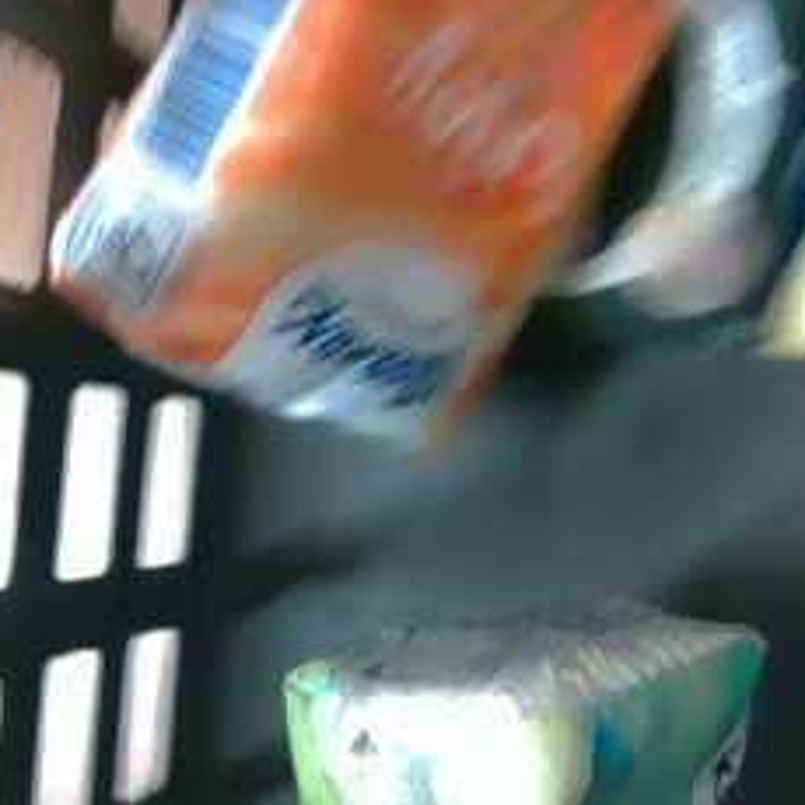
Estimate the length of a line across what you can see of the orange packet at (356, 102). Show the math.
Real size: about 5.4 cm
Edge pixels: (185, 11), (571, 217)
Size in pixels = sqrt((571 - 185)^2 + (217 - 11)^2) = 438 px
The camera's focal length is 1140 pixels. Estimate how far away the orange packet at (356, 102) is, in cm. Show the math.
Depth = focal length * real size / size in pixels = 1140 * 5.4 / 438 = 14.1 cm
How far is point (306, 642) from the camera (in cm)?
19.4
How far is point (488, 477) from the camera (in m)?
0.19
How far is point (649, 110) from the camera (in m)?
0.17
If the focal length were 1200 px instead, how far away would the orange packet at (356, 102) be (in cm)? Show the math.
Depth = focal length * real size / size in pixels = 1200 * 5.4 / 438 = 14.8 cm
